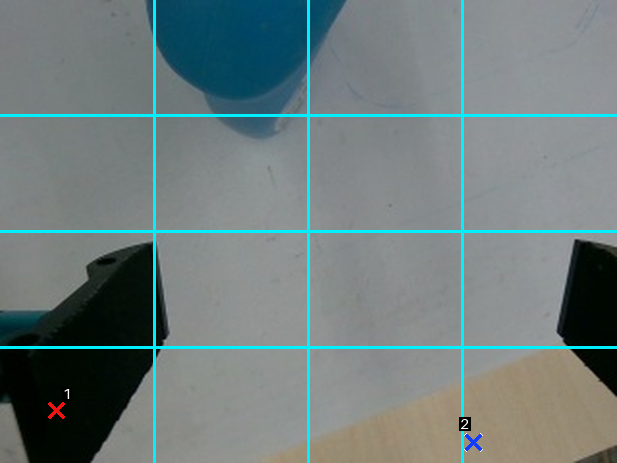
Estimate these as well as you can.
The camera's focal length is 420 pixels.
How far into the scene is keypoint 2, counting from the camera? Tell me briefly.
The estimated depth of keypoint 2 from the camera is 0.30 metres.
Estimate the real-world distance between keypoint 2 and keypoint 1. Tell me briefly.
The segment joining keypoint 2 and keypoint 1 has a length of 0.31 metres.
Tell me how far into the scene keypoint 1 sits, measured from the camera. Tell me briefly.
Keypoint 1 lies at roughly 0.06 metres from the camera.
